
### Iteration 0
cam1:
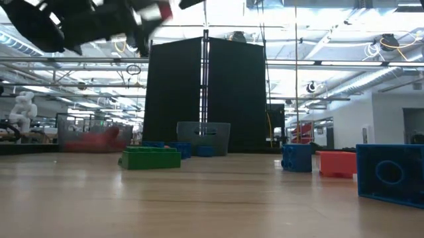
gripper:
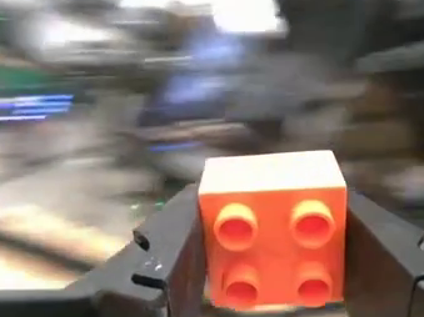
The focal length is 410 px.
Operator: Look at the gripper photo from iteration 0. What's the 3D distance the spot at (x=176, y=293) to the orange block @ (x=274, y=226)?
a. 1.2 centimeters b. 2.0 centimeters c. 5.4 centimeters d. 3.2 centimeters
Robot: d.

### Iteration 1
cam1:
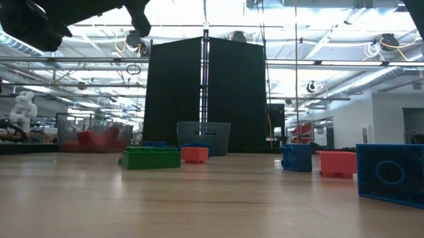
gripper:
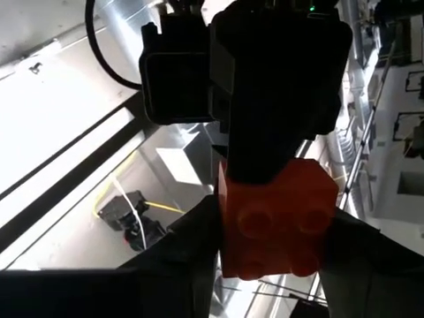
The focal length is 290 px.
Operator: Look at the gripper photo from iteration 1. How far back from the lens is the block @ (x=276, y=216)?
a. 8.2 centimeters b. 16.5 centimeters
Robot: a.
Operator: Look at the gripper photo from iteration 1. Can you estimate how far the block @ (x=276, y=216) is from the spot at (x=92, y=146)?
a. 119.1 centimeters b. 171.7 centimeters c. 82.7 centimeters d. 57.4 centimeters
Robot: a.
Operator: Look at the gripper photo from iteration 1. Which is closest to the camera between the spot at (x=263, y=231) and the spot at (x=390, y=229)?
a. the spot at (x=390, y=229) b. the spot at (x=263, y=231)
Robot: b.
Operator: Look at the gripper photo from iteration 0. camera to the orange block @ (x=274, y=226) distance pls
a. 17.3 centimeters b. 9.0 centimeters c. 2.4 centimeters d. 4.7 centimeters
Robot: b.
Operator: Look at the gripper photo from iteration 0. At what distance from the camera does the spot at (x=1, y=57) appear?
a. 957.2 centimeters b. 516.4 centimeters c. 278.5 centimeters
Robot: c.
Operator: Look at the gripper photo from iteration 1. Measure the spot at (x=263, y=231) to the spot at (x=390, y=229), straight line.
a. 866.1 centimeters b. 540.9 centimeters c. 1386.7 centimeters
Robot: b.
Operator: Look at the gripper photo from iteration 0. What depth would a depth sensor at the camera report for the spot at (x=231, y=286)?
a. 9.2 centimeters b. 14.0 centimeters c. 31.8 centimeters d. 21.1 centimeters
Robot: a.
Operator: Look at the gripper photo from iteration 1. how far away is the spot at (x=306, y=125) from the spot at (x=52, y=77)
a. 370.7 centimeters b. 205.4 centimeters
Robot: b.
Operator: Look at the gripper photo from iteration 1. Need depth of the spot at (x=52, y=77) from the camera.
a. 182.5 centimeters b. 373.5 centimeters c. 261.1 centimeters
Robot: a.
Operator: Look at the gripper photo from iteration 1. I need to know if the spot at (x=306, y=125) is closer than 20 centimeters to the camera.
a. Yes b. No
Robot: a.
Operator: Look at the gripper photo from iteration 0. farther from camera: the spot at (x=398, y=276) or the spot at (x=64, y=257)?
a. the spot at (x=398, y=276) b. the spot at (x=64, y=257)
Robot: b.
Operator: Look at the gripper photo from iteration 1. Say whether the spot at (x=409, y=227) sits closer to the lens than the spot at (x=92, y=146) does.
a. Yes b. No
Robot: b.
